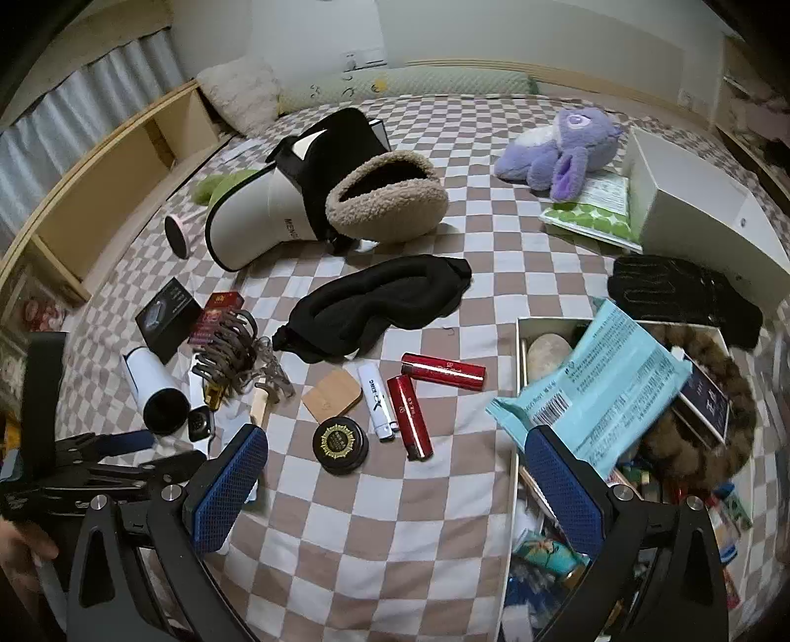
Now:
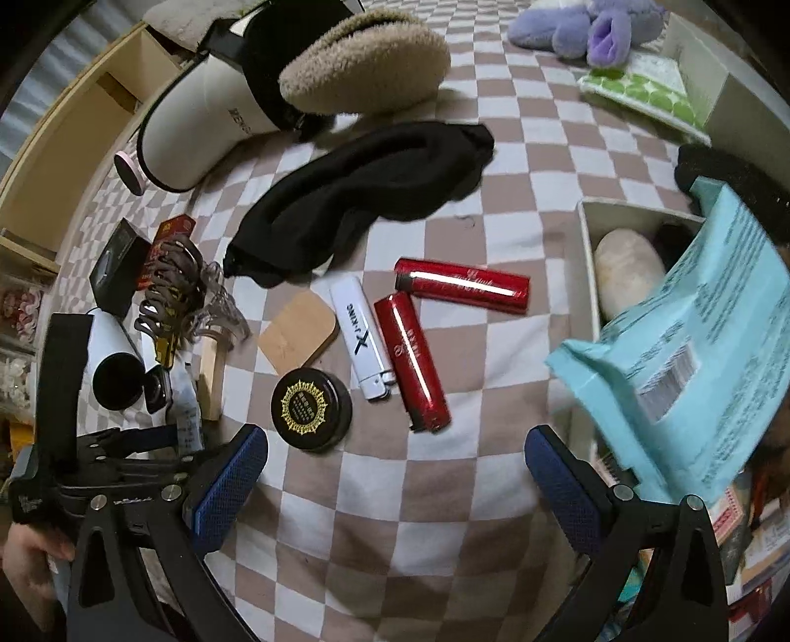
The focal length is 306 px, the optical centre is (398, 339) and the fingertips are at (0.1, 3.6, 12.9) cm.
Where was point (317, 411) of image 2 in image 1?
[348, 443]
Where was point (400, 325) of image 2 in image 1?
[403, 394]
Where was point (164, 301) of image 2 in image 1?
[226, 358]
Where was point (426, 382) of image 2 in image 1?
[418, 430]
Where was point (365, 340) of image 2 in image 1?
[380, 402]
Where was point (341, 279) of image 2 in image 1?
[365, 363]
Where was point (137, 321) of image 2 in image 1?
[194, 367]
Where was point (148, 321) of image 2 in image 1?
[208, 370]
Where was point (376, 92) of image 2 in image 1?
[396, 229]
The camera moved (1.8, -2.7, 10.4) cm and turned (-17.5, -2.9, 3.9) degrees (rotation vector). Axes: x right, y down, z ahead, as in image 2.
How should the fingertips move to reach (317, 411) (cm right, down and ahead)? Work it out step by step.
In image 1: (348, 443)
Lens distortion: too large to triangulate
Depth by eye ~ 16.2 cm
Right of the camera ~ -4.4 cm
Down from the camera ~ 4.0 cm
From the fingertips = (right, down, depth) - fingertips = (-4.4, 4.0, 16.2) - (0.1, 3.6, 12.9) = (-4.5, 0.4, 3.3) cm
Between the fingers? no
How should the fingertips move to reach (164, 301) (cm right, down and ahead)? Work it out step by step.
In image 1: (226, 358)
Lens distortion: too large to triangulate
Depth by eye ~ 20.2 cm
Right of the camera ~ -19.9 cm
Down from the camera ~ -3.2 cm
From the fingertips = (right, down, depth) - fingertips = (-19.9, -3.2, 20.2) - (0.1, 3.6, 12.9) = (-20.0, -6.8, 7.3) cm
Between the fingers? no
